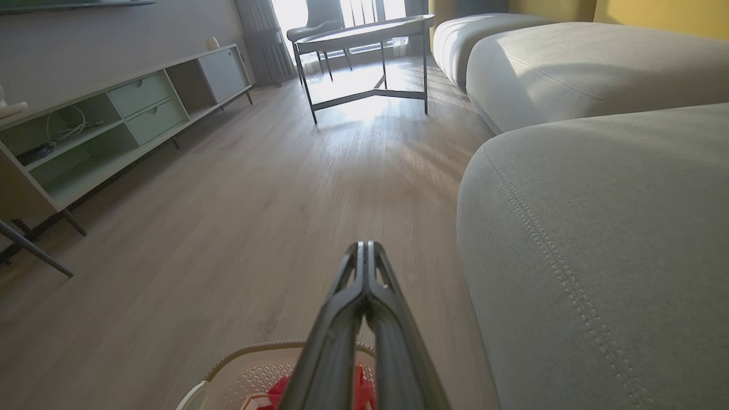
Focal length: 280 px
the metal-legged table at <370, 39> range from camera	1.44 meters
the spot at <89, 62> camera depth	1.67 meters
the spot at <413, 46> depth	3.07 meters
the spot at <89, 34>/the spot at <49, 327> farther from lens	The spot at <89, 34>
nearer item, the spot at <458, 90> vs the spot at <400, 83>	The spot at <458, 90>
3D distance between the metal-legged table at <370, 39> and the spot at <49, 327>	1.68 meters
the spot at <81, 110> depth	1.37 meters
